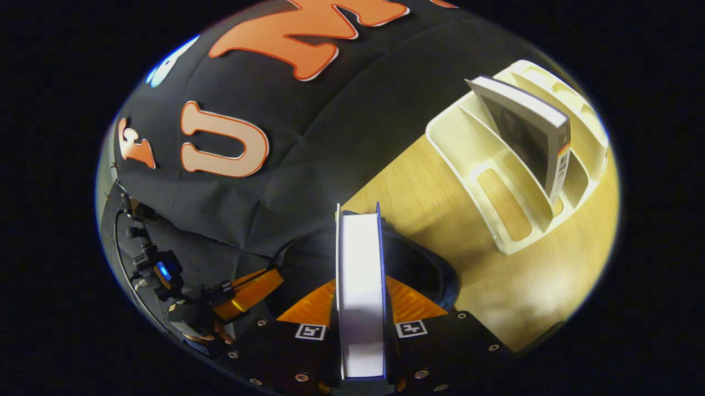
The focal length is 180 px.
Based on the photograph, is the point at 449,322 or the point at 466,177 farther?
the point at 466,177

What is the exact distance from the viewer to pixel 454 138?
270mm

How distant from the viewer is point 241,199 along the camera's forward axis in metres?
0.52

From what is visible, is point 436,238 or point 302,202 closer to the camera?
point 436,238

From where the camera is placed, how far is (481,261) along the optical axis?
263mm

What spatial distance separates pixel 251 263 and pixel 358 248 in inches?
28.82

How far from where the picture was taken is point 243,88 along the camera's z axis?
0.27 m

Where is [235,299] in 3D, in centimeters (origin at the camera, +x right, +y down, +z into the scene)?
(-14.5, 13.6, 14.7)

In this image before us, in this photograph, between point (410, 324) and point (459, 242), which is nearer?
point (410, 324)

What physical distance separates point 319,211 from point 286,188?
17.1 cm

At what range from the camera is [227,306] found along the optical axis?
134 mm

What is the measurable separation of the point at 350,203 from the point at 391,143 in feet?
1.01

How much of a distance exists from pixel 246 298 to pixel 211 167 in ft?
1.61

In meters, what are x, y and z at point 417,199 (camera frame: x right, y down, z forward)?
(0.172, -0.007, 0.453)

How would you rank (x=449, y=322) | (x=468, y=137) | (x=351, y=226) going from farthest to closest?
(x=468, y=137)
(x=351, y=226)
(x=449, y=322)

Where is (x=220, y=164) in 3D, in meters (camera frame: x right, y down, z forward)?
(-0.420, -0.133, 0.431)

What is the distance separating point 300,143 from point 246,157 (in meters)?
0.17

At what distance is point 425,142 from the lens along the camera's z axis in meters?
0.49

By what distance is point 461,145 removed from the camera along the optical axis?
282mm

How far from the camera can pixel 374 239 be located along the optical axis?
0.413ft

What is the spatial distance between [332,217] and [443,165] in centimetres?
47.0

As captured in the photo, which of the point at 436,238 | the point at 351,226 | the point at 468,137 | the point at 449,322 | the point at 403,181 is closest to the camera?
the point at 449,322

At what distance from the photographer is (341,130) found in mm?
447
